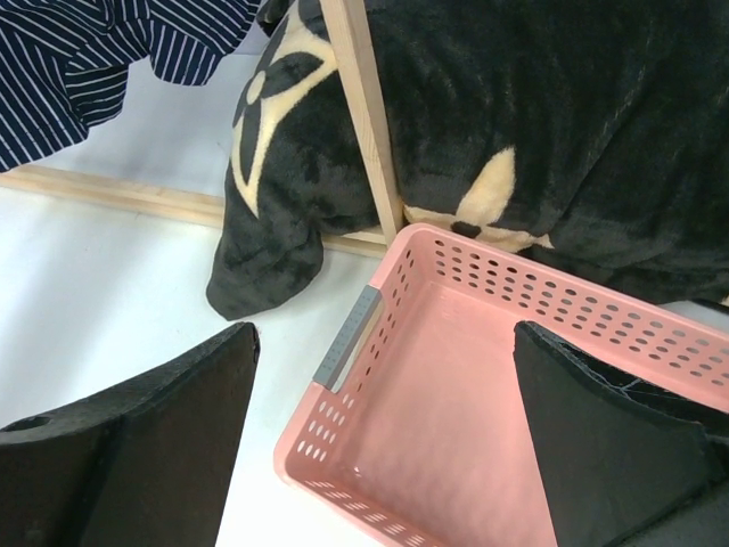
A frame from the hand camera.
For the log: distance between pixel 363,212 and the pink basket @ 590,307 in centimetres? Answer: 18.5 centimetres
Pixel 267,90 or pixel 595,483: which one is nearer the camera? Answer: Pixel 595,483
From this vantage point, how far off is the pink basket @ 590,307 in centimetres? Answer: 35.0 centimetres
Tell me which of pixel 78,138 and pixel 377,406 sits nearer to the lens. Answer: Pixel 78,138
